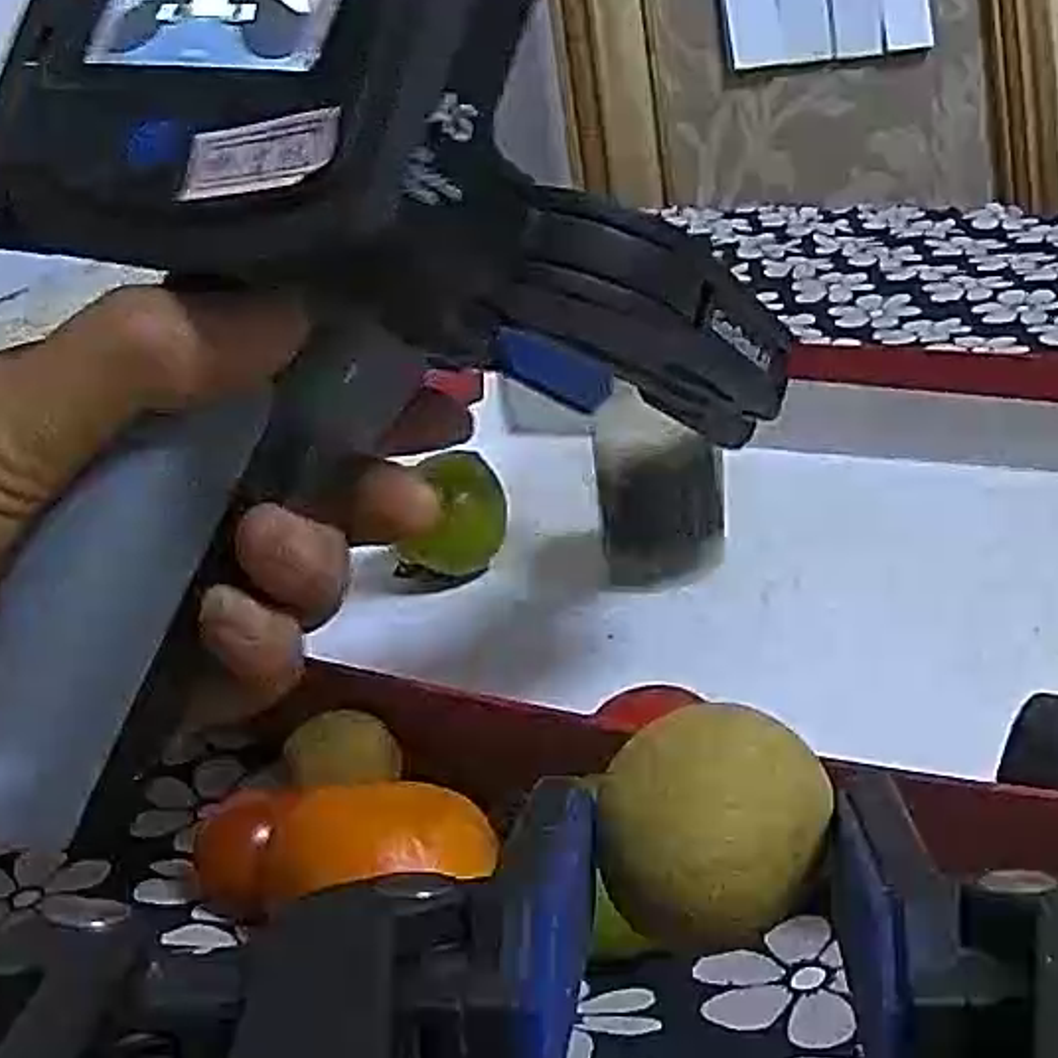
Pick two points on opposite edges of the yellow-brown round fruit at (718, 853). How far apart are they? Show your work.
Physical size ≈ 2.3 cm
Endpoints: (704, 704), (727, 947)
Size in the image = sqrt((727 - 704)^2 + (947 - 704)^2) = 244 px
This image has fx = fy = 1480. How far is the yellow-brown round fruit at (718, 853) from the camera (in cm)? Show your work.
Distance from the camera = focal length * physical size / size in the image = 1480 * 2.3 / 244 = 14.0 cm
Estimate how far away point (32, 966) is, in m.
0.08
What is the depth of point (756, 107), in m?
1.16
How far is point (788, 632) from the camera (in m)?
0.36
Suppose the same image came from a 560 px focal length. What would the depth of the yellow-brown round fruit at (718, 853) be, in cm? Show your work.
Distance from the camera = focal length * physical size / size in the image = 560 * 2.3 / 244 = 5.3 cm
